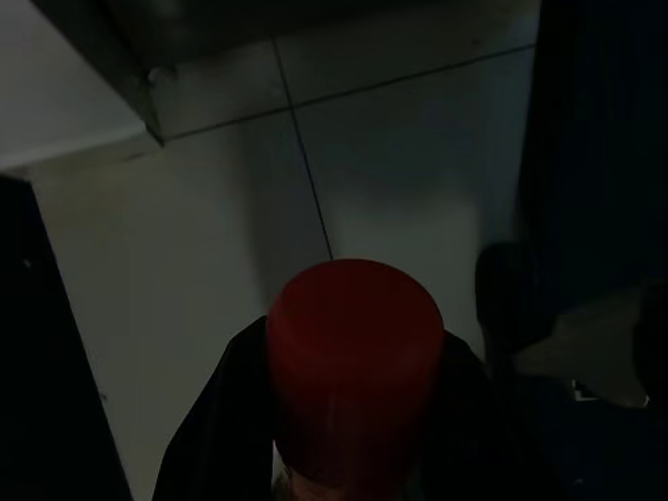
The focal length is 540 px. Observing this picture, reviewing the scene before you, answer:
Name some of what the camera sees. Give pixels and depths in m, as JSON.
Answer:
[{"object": "red-capped bottle", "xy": [355, 394], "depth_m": 0.070}]

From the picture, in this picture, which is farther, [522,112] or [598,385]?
[522,112]

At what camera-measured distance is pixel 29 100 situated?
1.345 ft

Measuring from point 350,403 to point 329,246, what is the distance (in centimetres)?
61.2

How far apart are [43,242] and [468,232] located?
52.1cm

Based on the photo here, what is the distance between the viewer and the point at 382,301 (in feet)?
0.25

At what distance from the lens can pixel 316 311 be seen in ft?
0.25

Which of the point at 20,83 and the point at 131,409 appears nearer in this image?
the point at 20,83

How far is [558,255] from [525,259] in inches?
1.44

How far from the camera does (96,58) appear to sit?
0.41m

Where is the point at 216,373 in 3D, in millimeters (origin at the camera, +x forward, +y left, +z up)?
(83, 18, -19)

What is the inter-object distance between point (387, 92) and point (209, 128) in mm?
223

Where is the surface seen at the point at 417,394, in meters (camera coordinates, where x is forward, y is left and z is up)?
(0.074, -0.011, -0.020)

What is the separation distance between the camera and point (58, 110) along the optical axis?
45.1 cm

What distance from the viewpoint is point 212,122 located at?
65.8 centimetres

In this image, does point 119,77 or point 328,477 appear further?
point 119,77

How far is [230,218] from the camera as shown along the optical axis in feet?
2.19

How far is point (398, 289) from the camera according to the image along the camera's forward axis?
0.08 m
